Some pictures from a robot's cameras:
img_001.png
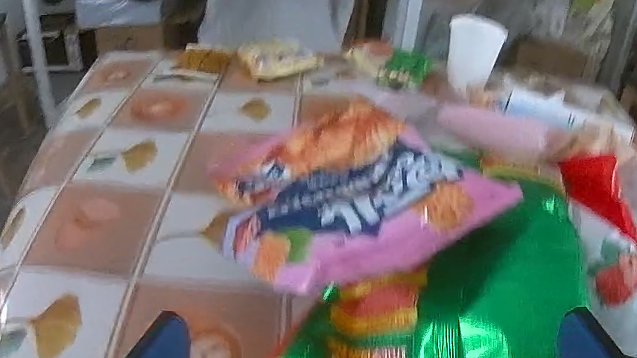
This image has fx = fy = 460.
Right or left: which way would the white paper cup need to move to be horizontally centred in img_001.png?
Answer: left
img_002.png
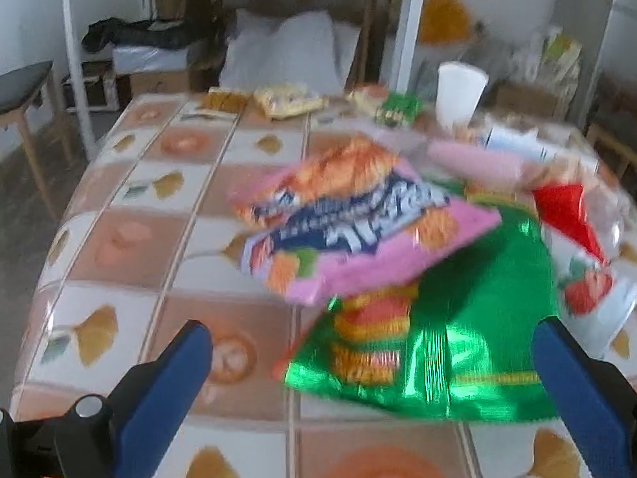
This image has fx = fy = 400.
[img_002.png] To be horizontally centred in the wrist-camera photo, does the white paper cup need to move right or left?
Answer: left
